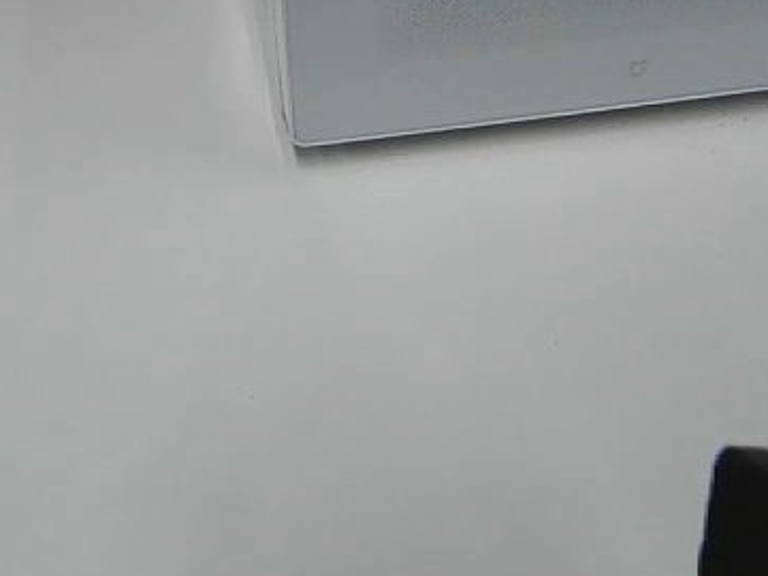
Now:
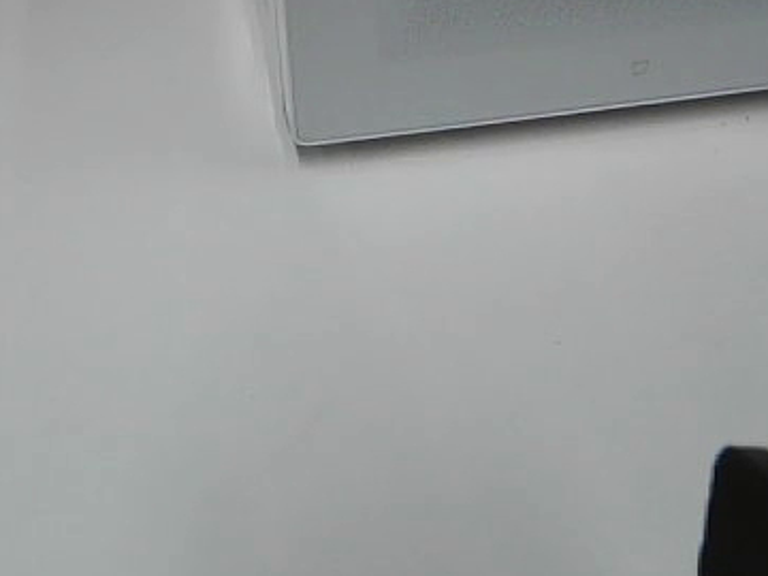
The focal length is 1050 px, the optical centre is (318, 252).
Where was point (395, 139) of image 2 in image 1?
[394, 140]
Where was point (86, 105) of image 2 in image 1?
[85, 106]
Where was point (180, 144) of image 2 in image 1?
[178, 144]
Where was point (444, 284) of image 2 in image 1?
[443, 286]
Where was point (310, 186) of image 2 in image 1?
[310, 189]
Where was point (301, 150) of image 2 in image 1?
[300, 151]
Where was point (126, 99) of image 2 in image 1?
[125, 100]
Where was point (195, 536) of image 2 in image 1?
[193, 538]
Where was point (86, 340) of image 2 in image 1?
[84, 341]
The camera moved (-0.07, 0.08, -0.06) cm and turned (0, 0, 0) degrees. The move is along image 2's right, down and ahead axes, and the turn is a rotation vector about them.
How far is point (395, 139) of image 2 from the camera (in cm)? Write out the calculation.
Match in image 1: (394, 140)
Lens distortion: small
With the camera's turn undone = (394, 140) rotated by (0, 0, 0) degrees = (394, 140)
Shift in x = 394 - 395 = -1 px, too small to triangulate
Depth ≈ 53.6 cm
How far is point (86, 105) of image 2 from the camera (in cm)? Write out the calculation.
Match in image 1: (85, 106)
Lens distortion: small
With the camera's turn undone = (85, 106) rotated by (0, 0, 0) degrees = (85, 106)
Shift in x = 85 - 86 = -1 px, too small to triangulate
Depth ≈ 57.4 cm
